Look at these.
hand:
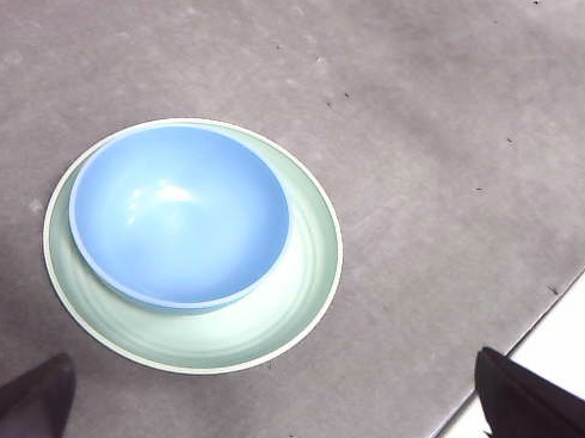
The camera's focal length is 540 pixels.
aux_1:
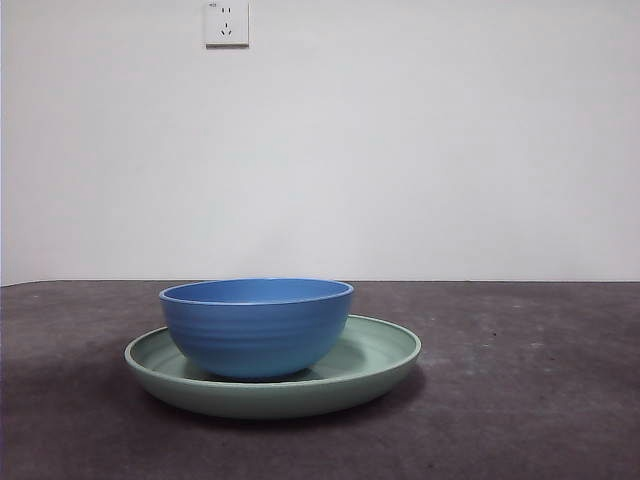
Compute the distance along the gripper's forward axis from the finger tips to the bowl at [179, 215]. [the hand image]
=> About 27.5 centimeters.
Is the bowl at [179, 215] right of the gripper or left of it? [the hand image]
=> Left.
